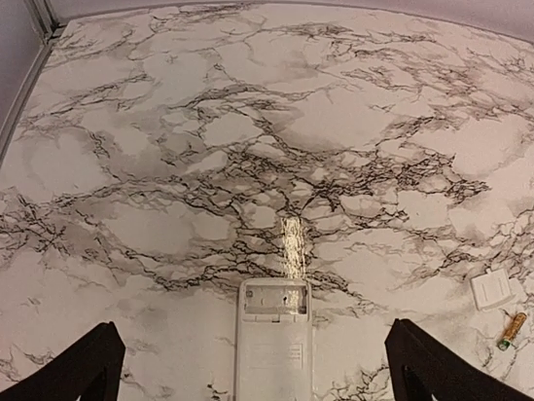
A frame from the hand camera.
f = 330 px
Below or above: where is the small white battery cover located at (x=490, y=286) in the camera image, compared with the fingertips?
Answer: Above.
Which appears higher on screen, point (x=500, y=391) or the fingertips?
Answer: The fingertips.
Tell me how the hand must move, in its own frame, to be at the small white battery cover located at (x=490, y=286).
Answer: Right 22.5 centimetres, then down 10.9 centimetres, then forward 11.5 centimetres.
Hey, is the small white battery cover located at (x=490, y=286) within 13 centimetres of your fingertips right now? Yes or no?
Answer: No.
